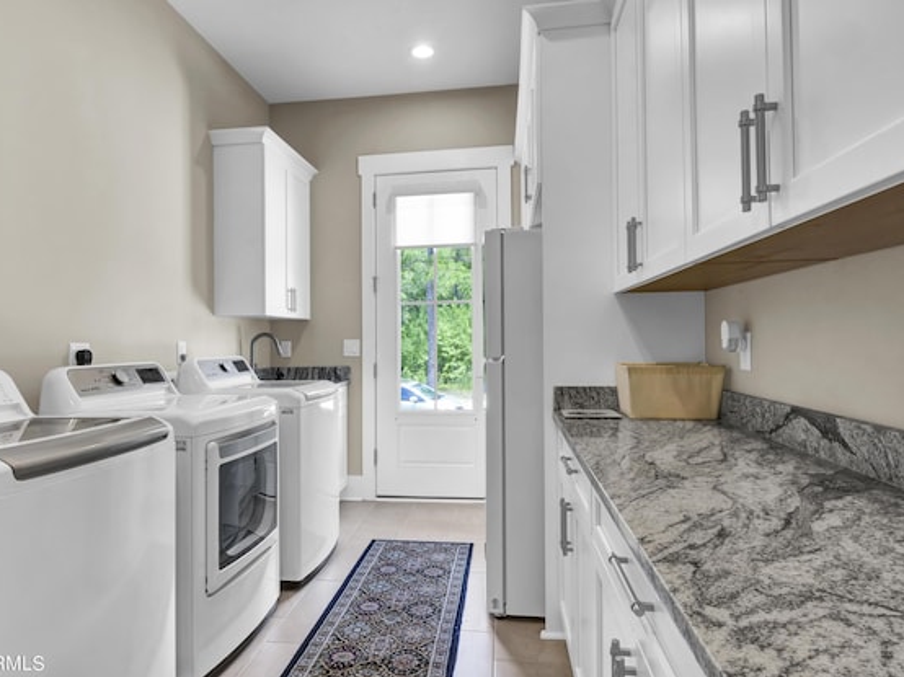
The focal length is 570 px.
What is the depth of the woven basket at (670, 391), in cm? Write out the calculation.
Edges: (616, 390), (723, 390)
Actual size ~ 36.3 cm
Apparent size = 723 - 616 = 107 px
Depth = focal length * actual size / apparent size = 570 * 36.3 / 107 = 193.4 cm
